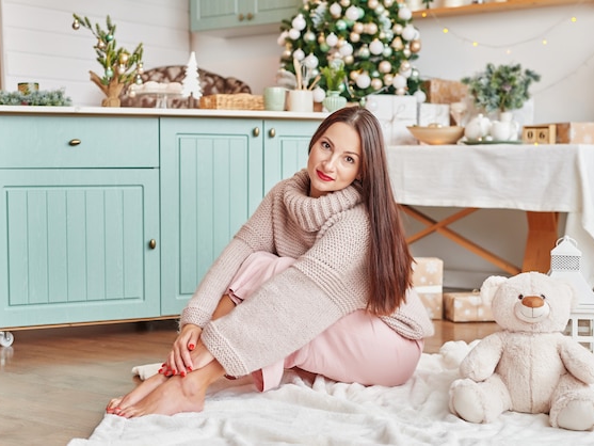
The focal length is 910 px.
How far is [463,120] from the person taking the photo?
14.1ft

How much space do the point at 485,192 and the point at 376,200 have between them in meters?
1.60

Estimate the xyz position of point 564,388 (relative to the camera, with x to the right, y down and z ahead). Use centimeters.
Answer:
(60, 37, 205)

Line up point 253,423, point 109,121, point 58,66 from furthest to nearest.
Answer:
point 58,66 > point 109,121 > point 253,423

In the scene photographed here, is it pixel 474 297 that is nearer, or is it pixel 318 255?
pixel 318 255

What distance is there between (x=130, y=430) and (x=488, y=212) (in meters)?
2.79

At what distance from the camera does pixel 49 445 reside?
1951 millimetres

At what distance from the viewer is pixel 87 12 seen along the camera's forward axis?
484 centimetres

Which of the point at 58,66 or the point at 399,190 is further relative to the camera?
the point at 58,66

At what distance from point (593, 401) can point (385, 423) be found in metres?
0.45

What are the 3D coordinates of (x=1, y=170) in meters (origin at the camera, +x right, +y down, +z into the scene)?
(-0.96, -0.17, 2.97)

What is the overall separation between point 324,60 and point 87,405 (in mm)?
2404

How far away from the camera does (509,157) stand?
12.0 ft

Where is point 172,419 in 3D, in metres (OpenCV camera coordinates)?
(-0.28, 0.43, 2.02)

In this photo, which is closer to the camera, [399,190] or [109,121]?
[109,121]

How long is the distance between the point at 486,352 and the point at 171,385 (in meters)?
0.73

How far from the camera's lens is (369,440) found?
1916mm

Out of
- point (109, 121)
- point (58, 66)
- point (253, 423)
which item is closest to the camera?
point (253, 423)

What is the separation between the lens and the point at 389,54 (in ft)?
13.7

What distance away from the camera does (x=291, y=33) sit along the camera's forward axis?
4266 millimetres

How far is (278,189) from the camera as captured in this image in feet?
8.09

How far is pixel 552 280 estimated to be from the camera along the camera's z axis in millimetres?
2185

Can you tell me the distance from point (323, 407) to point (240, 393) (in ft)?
0.79
